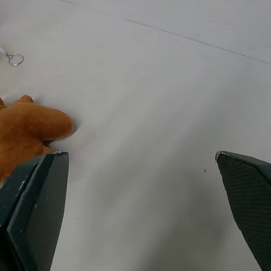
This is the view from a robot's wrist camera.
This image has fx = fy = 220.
How far into the scene is point column 44, row 111, counting from the camera?
A) 39.6 centimeters
B) 26.0 centimeters
C) 17.1 centimeters
D) 60.2 centimeters
C
Need depth of point column 67, row 121 from the camera.
A) 70.3 centimeters
B) 17.5 centimeters
C) 35.1 centimeters
B
If I'm looking through this camera, how far away is point column 140, row 23?
A) 27.7 centimeters
B) 67.5 centimeters
C) 17.8 centimeters
D) 43.2 centimeters
A
what's the real distance point column 91, row 148 to point column 44, row 111
A) 10.6 centimeters
B) 4.9 centimeters
B
Estimate the distance between the camera and point column 69, row 135.
A) 34.5 centimeters
B) 109.0 centimeters
C) 19.4 centimeters
D) 61.3 centimeters
C
How far does point column 56, row 122 lie from the point of view of this shot?
A) 8.9 centimeters
B) 17.1 centimeters
C) 4.6 centimeters
B
